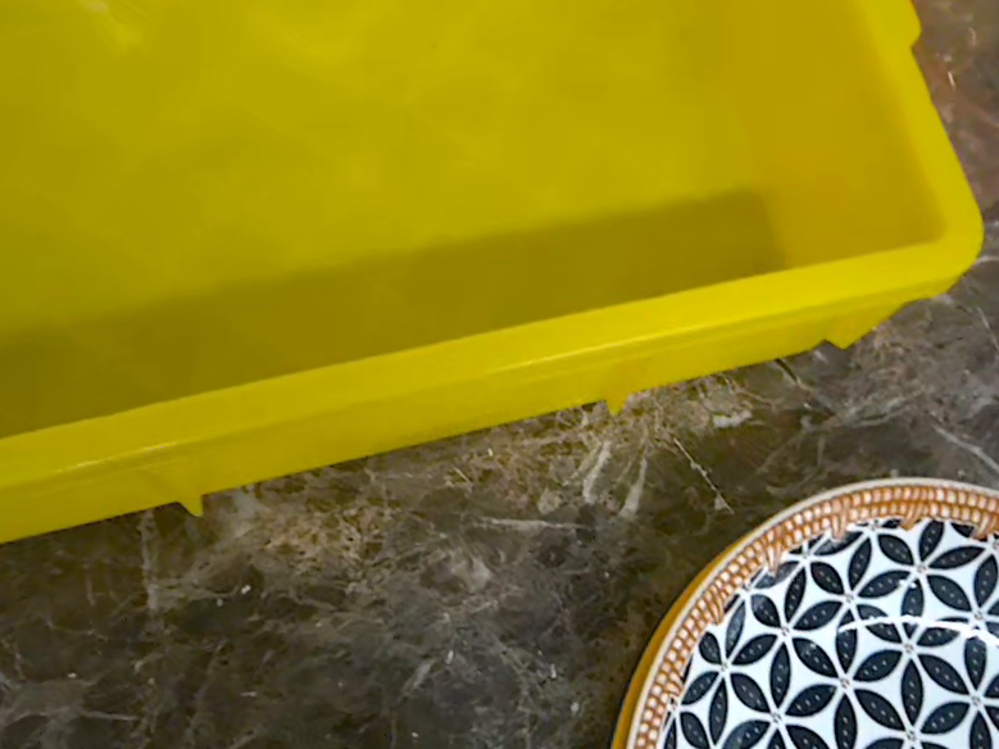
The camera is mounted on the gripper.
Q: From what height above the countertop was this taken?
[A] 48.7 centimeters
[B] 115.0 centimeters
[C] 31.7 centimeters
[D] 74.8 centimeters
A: C
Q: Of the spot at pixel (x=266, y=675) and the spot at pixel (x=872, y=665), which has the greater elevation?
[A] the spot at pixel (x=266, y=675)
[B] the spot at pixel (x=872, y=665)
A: B
